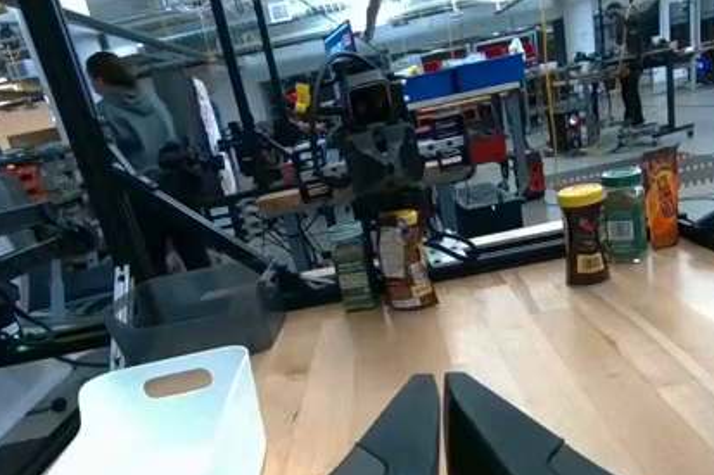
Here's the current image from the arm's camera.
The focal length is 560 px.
> From where this photo was taken, how far away is the jar seen at (578, 197)?
roughly 0.602 meters
> Need to know how long the jar seen at (578, 197) is before moving on.
roughly 0.106 meters
> How wide does the jar seen at (578, 197) measure?
roughly 0.043 meters
